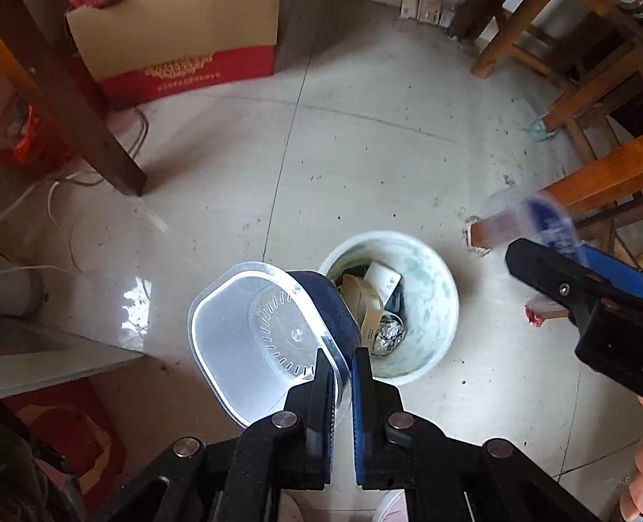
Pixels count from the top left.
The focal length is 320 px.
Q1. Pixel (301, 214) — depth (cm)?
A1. 54.7 cm

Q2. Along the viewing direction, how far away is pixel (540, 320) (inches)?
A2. 21.7 in

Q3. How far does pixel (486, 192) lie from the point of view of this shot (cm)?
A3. 61.1 cm

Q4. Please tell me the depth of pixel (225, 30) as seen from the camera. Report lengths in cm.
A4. 43.5 cm

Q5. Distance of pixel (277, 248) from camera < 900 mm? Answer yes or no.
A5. Yes

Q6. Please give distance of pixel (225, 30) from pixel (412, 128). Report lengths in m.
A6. 0.428 m

